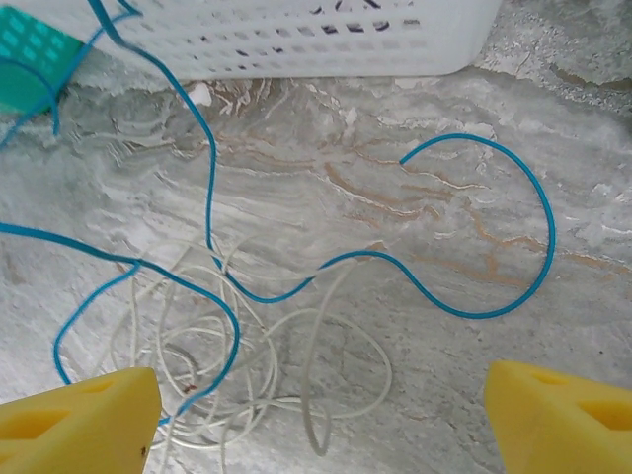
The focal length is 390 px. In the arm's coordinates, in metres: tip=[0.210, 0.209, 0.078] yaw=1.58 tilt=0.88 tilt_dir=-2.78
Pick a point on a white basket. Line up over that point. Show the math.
White basket: pixel (204, 39)
Spot straight below the gripper: (385, 383)
Gap right in the image ~ -0.057 m
Gap up in the image ~ 0.146 m
Image right, in the arm's axes = (cos(yaw), sin(yaw)) = (cos(1.58), sin(1.58)) = (-0.009, 1.000)
Image up, in the arm's axes = (-sin(yaw), cos(yaw)) = (-1.000, -0.009)
Move = gap right * image right + gap up * image up = -0.057 * (-0.009, 1.000) + 0.146 * (-1.000, -0.009) = (-0.145, -0.058) m
Goal = tip + move = (0.210, 0.209) + (-0.145, -0.058) = (0.065, 0.151) m
Length of the move = sqrt((-0.145)**2 + (-0.058)**2) = 0.156 m
Lined up before the move (within 0.02 m)? 0.156 >= 0.02, so no
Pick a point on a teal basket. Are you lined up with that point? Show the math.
Teal basket: pixel (30, 41)
Spot straight below the gripper: (385, 383)
Gap right in the image ~ -0.213 m
Gap up in the image ~ 0.220 m
Image right, in the arm's axes = (cos(yaw), sin(yaw)) = (cos(1.58), sin(1.58)) = (-0.009, 1.000)
Image up, in the arm's axes = (-sin(yaw), cos(yaw)) = (-1.000, -0.009)
Move = gap right * image right + gap up * image up = -0.213 * (-0.009, 1.000) + 0.220 * (-1.000, -0.009) = (-0.218, -0.215) m
Goal = tip + move = (0.210, 0.209) + (-0.218, -0.215) = (-0.008, -0.006) m
Length of the move = sqrt((-0.218)**2 + (-0.215)**2) = 0.306 m
Lined up (within 0.02 m)? 0.306 >= 0.02, so no
